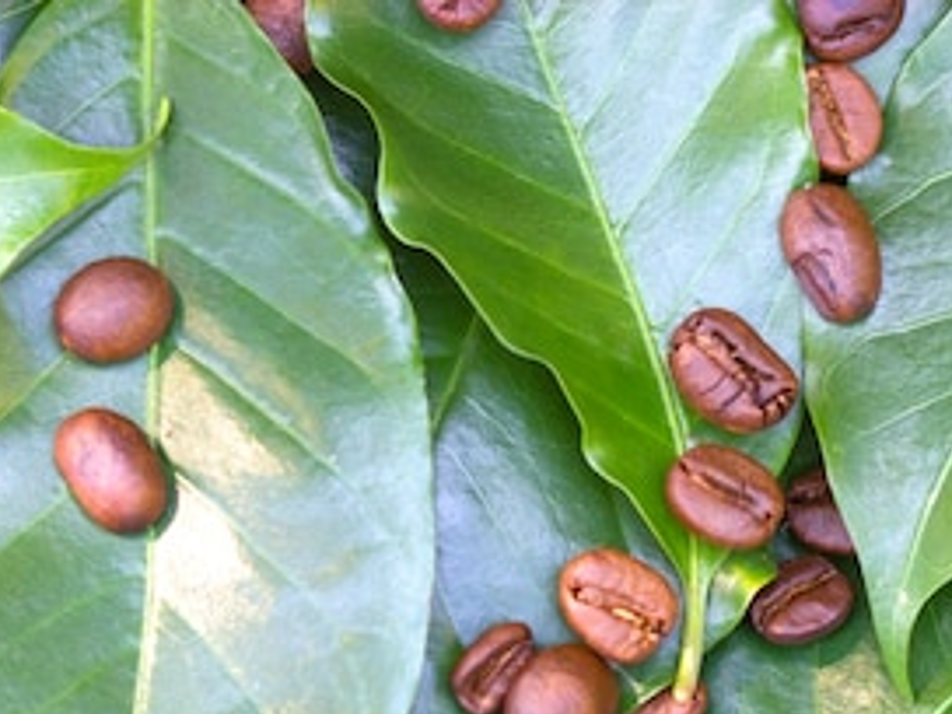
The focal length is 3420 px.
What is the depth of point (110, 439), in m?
0.287
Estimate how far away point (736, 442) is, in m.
0.298
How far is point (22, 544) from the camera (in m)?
0.290
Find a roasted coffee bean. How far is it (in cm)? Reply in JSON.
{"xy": [831, 250], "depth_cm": 29.1}
